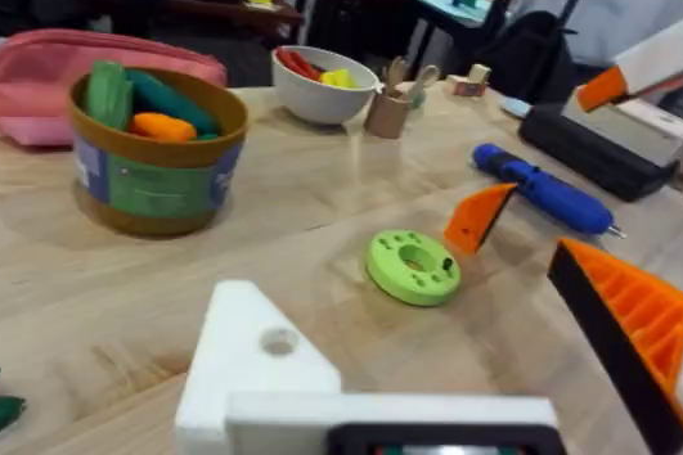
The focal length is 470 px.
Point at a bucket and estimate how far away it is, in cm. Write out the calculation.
Pixel: (153, 189)
Opposite edges: (75, 151), (239, 151)
Apparent size = 239 - 75 = 164 px
Actual size ≈ 12.2 cm
Distance = focal length * actual size / apparent size = 470 * 12.2 / 164 = 35.0 cm
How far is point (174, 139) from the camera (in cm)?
36.9
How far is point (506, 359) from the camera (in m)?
0.395
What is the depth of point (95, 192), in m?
0.367
